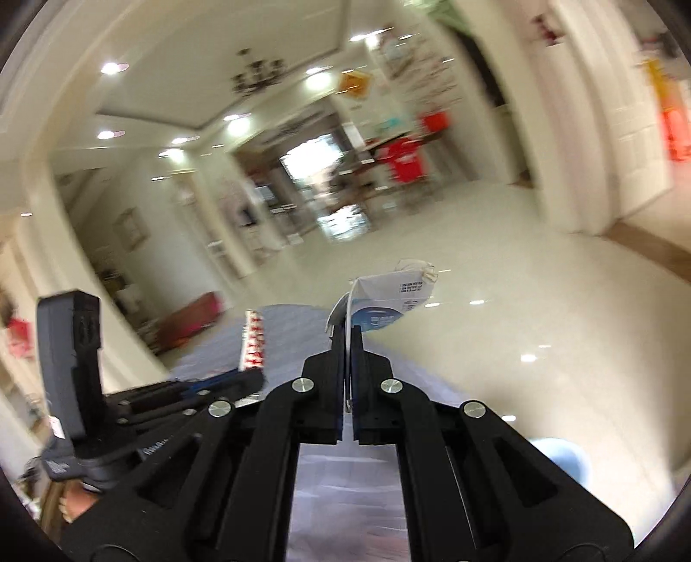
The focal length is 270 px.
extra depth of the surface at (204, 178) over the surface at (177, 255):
1.1 m
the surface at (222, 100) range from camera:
2.9 m
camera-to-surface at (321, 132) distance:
4.2 m
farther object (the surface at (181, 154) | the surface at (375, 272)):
The surface at (181, 154)
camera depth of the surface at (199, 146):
3.7 m
